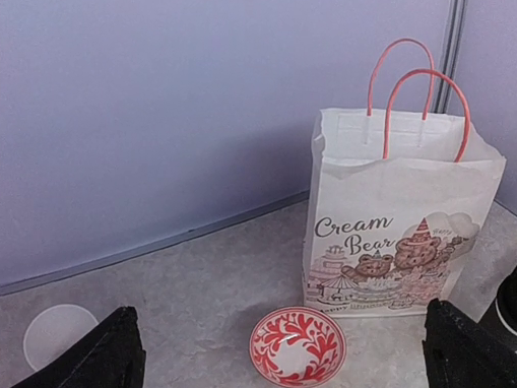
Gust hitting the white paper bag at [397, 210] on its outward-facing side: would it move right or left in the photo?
Left.
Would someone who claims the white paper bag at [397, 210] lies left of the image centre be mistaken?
Yes.
